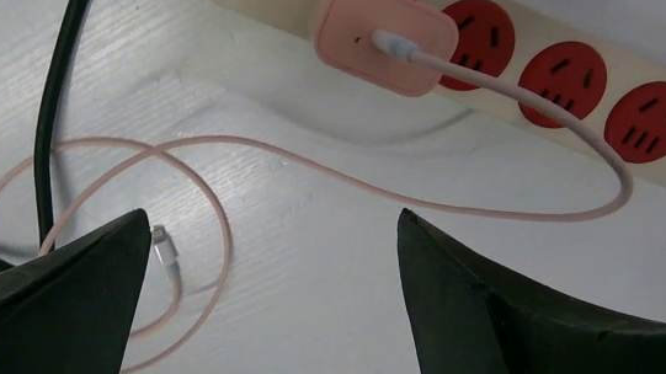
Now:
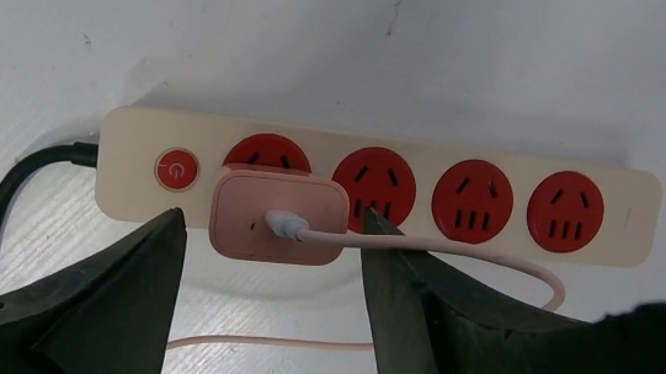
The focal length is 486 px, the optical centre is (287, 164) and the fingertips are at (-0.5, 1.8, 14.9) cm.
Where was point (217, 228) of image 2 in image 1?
[324, 29]
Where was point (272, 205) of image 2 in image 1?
[382, 25]
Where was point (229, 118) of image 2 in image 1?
out of view
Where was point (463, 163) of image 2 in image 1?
[569, 43]
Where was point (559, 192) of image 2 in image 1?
[652, 101]
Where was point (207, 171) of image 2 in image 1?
out of view
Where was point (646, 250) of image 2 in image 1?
out of view
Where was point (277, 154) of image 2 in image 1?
out of view
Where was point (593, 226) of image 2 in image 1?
out of view
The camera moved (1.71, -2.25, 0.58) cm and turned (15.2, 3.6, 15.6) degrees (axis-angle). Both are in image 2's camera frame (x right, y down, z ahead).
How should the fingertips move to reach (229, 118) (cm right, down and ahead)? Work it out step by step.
Same point in image 1: out of view, so can't triangulate
Estimated depth ~ 19.2 cm
Right of the camera = (x - centre x) * depth / focal length = (229 - 287) * 19.2 / 486 = -2.3 cm
Down from the camera = (y - centre y) * depth / focal length = (118 - 164) * 19.2 / 486 = -1.8 cm
From the fingertips = (right, down, depth) - fingertips = (-2.3, -1.8, 19.2) - (-0.5, 1.8, 14.9) = (-1.8, -3.6, 4.3) cm
Between the fingers? no
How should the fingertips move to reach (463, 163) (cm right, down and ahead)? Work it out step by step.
Same point in image 1: (569, 43)
Lens distortion: small
Corrected for the turn = (569, 43) rotated by (-15.2, -3.6, -15.6) degrees = (495, 113)
Shift in y = 113 - 163 = -50 px
Pixels from centre = 113 - 164 = -51 px
Depth = (focal length * move down - pixels from centre * move ahead) / shift = (486 * (-2.25) - (-51) * 0.58) / (-50) = (-1093.5 - (-29.58)) / (-50) = -1063.92 / (-50) = 21.3 cm
Right of the camera = (x - centre x) * depth / focal length = (463 - 287) * 21.3 / 486 = 7.7 cm
Down from the camera = (y - centre y) * depth / focal length = (163 - 164) * 21.3 / 486 = 0.0 cm
From the fingertips = (right, down, depth) - fingertips = (7.7, 0.0, 21.3) - (-0.5, 1.8, 14.9) = (8.2, -1.8, 6.4) cm
Between the fingers? no
